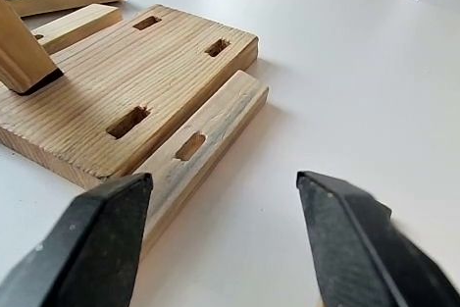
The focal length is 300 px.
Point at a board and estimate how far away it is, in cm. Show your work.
Position in the image: (137, 78)
Opposite edges: (16, 151), (251, 34)
Size in pixels = √((251 − 16)² + (151 − 34)²) = 263 px
Real size ≈ 18.6 cm
Distance = focal length × real size ÷ size in pixels = 300 × 18.6 ÷ 263 = 21.2 cm
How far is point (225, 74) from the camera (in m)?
0.222
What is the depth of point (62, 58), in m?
0.208
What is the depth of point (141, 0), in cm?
34.0
